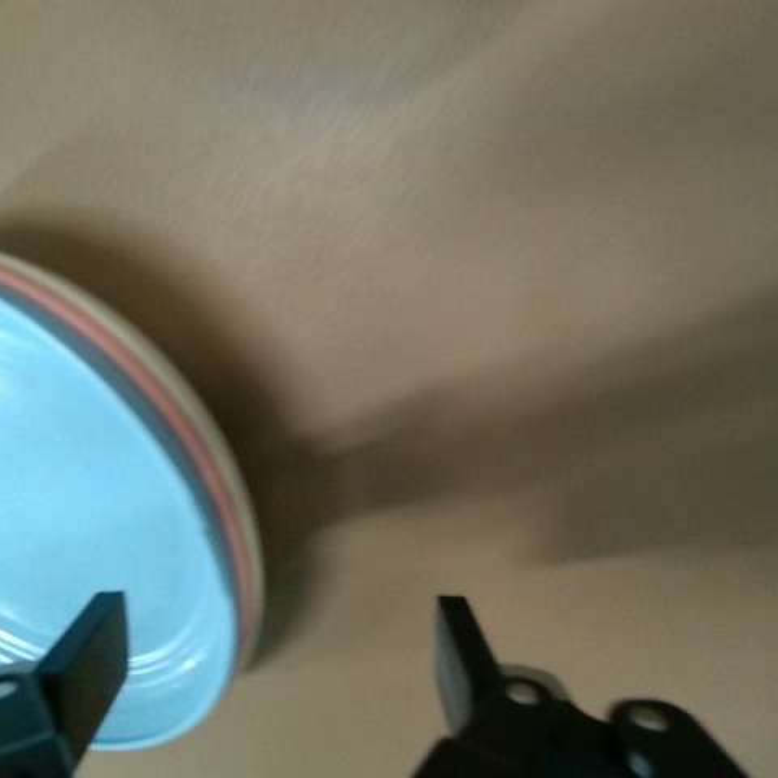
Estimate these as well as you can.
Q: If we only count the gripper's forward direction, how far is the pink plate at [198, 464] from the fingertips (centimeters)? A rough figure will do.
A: 1cm
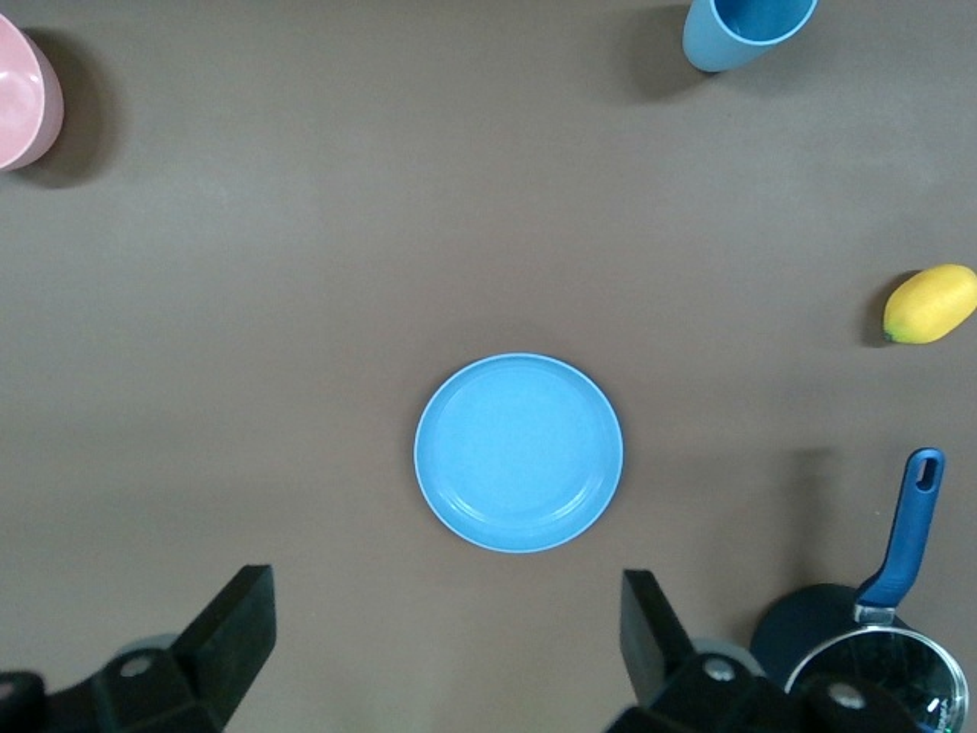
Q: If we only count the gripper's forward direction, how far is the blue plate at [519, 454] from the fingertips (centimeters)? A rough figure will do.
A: 41cm
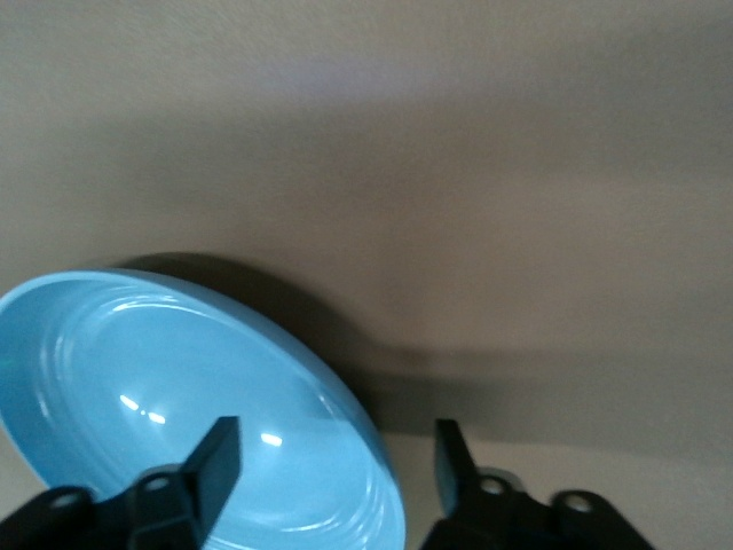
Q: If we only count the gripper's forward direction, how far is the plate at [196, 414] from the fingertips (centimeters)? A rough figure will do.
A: 4cm
